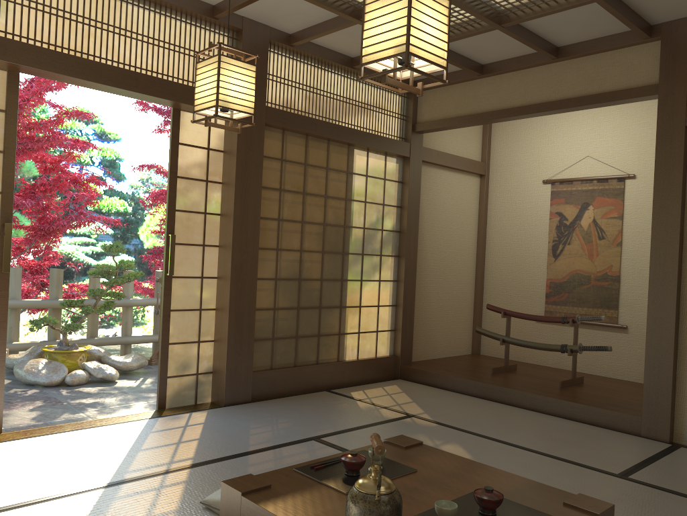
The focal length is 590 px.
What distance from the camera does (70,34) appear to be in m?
3.79

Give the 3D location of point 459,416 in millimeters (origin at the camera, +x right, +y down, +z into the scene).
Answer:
(896, 1224, 4609)

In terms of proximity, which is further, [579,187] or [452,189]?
[452,189]

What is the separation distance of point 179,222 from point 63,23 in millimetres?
1511

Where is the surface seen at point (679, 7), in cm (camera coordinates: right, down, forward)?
(229, -170, 405)

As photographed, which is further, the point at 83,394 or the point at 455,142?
the point at 455,142

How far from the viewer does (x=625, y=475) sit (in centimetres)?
346

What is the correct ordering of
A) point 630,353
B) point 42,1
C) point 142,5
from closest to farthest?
point 42,1
point 142,5
point 630,353

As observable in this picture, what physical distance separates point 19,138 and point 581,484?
19.5 feet

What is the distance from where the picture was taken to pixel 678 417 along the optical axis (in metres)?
4.20

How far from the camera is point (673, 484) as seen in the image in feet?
11.0

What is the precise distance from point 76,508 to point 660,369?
3.80 m

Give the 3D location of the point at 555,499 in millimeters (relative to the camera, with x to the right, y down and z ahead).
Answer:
(771, 879, 2168)

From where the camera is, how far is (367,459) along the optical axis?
8.11 ft

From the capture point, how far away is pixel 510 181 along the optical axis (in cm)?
676

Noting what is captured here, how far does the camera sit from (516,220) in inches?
263

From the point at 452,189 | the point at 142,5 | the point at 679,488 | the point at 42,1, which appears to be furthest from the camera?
the point at 452,189

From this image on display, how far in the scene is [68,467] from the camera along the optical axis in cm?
314

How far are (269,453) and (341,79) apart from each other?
11.1 feet

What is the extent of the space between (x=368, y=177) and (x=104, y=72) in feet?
8.56

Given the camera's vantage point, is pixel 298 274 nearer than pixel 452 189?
Yes

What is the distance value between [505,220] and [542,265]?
686mm

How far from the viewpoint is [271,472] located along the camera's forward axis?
2293 millimetres
